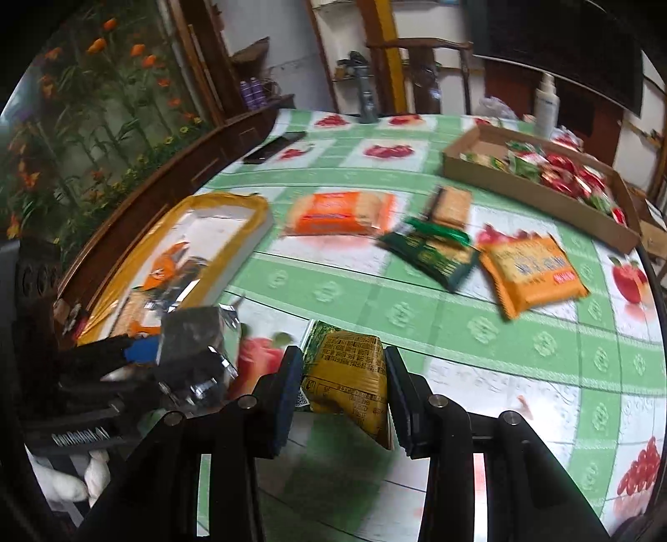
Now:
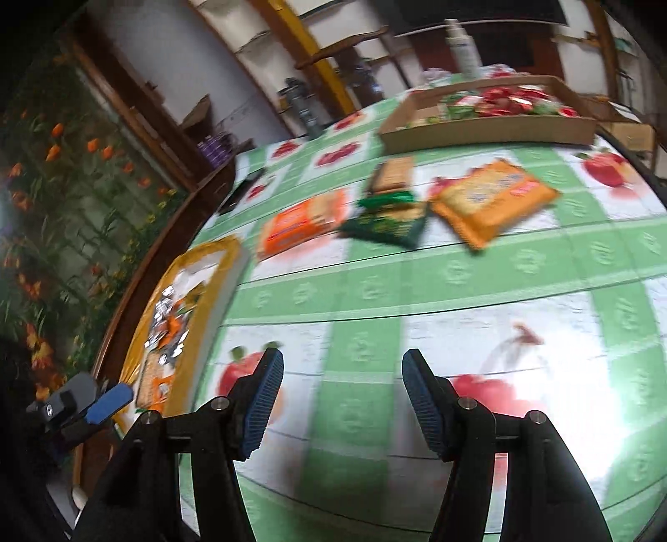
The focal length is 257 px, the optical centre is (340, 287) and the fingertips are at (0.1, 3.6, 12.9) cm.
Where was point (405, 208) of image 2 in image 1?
[455, 247]
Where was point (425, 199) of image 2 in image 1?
[475, 246]
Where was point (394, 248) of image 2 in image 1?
[431, 282]
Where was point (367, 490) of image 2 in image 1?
[353, 506]
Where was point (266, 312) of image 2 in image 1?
[281, 296]
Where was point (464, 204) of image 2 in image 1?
[510, 269]
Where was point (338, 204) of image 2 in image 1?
[385, 210]
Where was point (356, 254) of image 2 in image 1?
[392, 271]
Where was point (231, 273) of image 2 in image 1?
[251, 238]
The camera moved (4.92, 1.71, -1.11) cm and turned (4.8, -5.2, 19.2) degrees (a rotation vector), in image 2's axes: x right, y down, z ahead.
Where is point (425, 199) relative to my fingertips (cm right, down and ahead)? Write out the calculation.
Same point in image 1: (475, 246)
Lens distortion: too large to triangulate
Depth by eye: about 21.4 cm
Right of the camera: about 7.7 cm
Down from the camera: about -8.0 cm
Offset = (right, down, depth) - fingertips = (7.7, -8.0, 21.4) - (0.1, 3.6, 12.9) = (7.6, -11.6, 8.5) cm
Between the fingers? no
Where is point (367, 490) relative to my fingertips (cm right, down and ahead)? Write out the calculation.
Same point in image 1: (353, 506)
Lens distortion: too large to triangulate
Depth by eye: about 11.4 cm
Right of the camera: about 1.6 cm
Down from the camera: about 11.9 cm
Offset = (right, down, depth) - fingertips = (1.6, 11.9, 11.4) - (0.1, 3.6, 12.9) = (1.5, 8.3, -1.5) cm
Between the fingers? no
